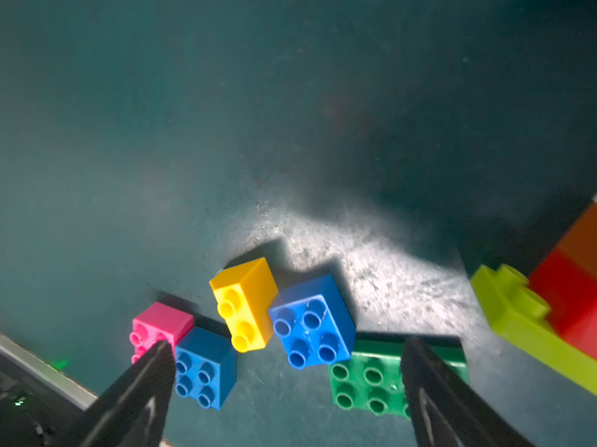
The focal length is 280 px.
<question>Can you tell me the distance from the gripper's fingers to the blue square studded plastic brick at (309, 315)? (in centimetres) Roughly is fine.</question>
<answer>4</answer>
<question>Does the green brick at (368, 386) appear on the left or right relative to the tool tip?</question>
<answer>right</answer>
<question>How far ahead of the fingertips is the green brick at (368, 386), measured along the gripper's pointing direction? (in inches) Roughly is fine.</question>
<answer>1</answer>
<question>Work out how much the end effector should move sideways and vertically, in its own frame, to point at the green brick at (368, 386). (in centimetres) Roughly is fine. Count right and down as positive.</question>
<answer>(4, 5)</answer>
